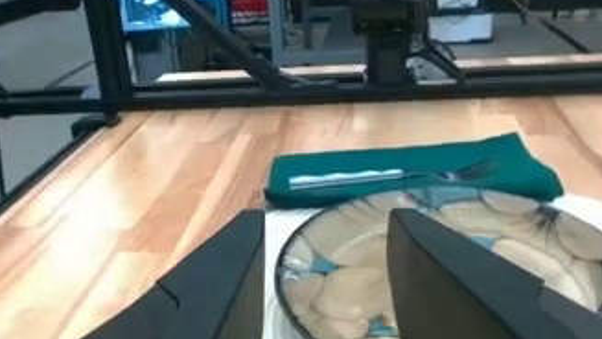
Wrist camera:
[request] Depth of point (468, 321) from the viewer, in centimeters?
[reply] 7.5 cm.
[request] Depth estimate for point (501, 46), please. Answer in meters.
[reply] 4.014 m.
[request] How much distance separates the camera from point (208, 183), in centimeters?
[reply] 57.1 cm.
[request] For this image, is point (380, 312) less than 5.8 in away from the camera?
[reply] No.
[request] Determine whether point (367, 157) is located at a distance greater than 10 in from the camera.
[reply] Yes.
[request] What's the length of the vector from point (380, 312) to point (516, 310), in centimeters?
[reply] 30.2 cm.
